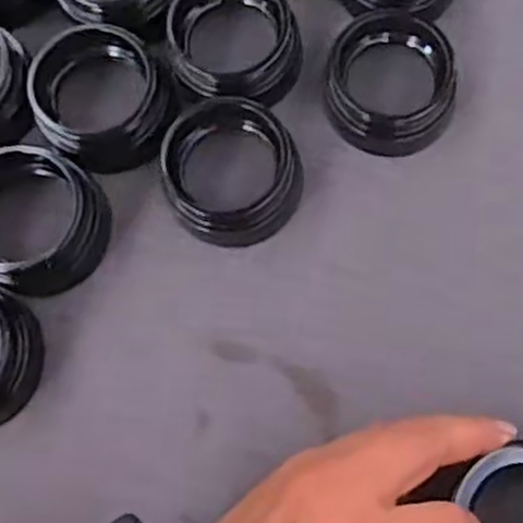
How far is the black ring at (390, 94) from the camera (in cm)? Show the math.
Edge pixels: (390, 13), (390, 158)
Physical span ≈ 7.4 cm
Span in the image = 158 - 13 = 145 px
Focal length ≈ 790 px
Distance from the camera = focal length * physical span / span in the image = 790 * 7.4 / 145 = 40.3 cm
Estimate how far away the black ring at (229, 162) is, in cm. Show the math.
Edge pixels: (229, 97), (229, 248)
Physical span ≈ 7.2 cm
Span in the image = 248 - 97 = 151 px
Distance from the camera = focal length * physical span / span in the image = 790 * 7.2 / 151 = 37.7 cm
